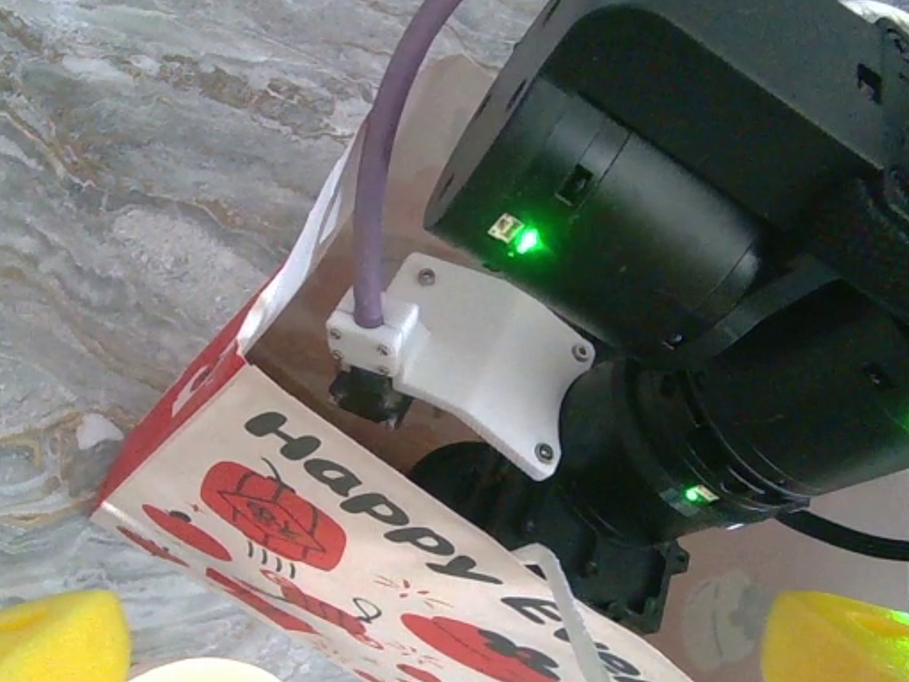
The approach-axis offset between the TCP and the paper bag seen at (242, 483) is 9.0 centimeters.
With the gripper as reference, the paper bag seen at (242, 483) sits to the left.
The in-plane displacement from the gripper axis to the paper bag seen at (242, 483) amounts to 5.5 centimeters left and 4.0 centimeters down.
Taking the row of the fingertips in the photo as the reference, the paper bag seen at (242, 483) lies above it.
